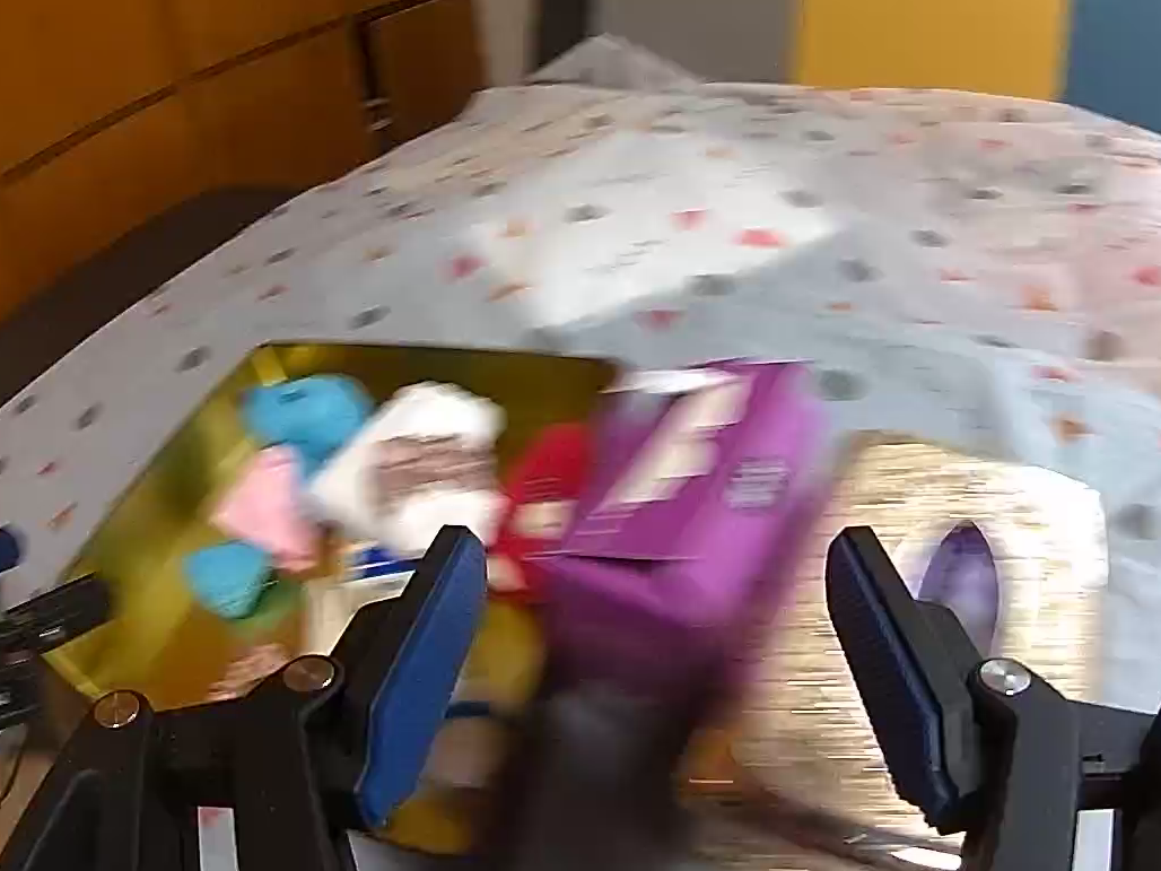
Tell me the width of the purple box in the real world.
~0.073 meters.
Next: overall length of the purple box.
~0.125 meters.
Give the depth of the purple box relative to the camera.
~0.190 meters.
